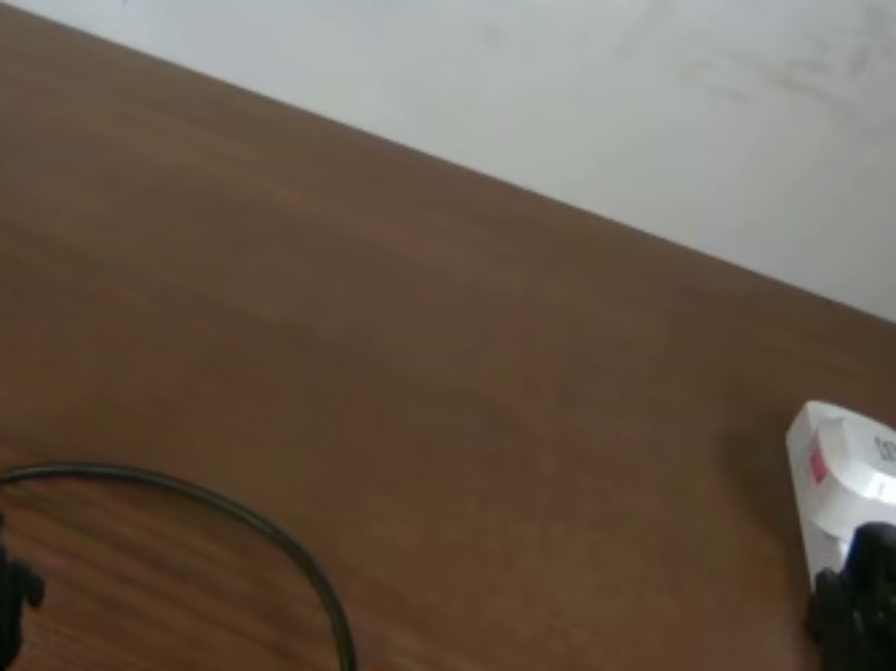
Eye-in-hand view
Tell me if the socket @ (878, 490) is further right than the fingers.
Yes.
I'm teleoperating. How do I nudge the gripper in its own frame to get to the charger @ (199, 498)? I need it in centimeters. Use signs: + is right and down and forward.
-8.4, 14.2, 17.2
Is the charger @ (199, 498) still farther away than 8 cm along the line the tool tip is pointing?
Yes.
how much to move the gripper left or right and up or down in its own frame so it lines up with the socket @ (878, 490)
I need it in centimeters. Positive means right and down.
17.5, 15.9
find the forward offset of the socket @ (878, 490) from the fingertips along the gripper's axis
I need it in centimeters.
19.8
